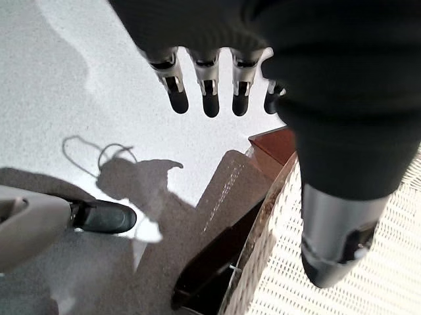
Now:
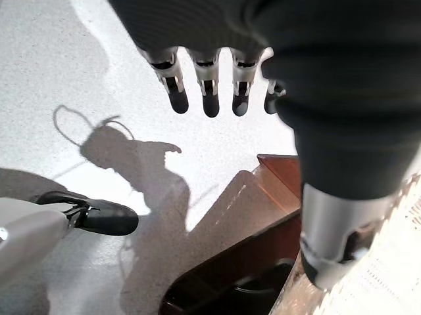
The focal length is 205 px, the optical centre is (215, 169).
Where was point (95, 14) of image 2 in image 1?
[66, 20]
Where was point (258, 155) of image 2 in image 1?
[250, 138]
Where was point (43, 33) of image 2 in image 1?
[18, 44]
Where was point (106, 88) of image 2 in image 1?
[87, 88]
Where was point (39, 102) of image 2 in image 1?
[22, 110]
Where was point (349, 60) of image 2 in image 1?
on the gripper
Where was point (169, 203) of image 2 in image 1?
[166, 193]
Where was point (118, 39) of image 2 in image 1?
[92, 41]
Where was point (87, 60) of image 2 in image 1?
[64, 64]
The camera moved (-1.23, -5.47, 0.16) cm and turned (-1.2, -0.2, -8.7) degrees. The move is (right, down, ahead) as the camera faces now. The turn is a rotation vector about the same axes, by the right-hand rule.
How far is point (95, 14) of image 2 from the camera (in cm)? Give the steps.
Match in image 1: (66, 20)
Lens distortion: small
Without the rotation = (66, 20) rotated by (1.2, 0.2, 8.7) degrees = (90, -8)
Disparity in y = -8 − 14 = -22 px
Pixels from centre = -8 − 169 = -177 px
Depth = (focal length × move down − pixels from centre × move ahead) ÷ disparity = (205 × (-5.47) − (-177) × 0.16) ÷ (-22) = (-1121.35 − (-28.32)) ÷ (-22) = -1093.03 ÷ (-22) = 49.7 cm
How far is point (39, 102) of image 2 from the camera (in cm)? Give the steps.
Match in image 1: (22, 110)
Lens distortion: small
Without the rotation = (22, 110) rotated by (1.2, 0.2, 8.7) degrees = (33, 77)
Disparity in y = 77 − 102 = -25 px
Pixels from centre = 77 − 169 = -92 px
Depth = (focal length × move down − pixels from centre × move ahead) ÷ disparity = (205 × (-5.47) − (-92) × 0.16) ÷ (-25) = (-1121.35 − (-14.72)) ÷ (-25) = -1106.63 ÷ (-25) = 44.3 cm
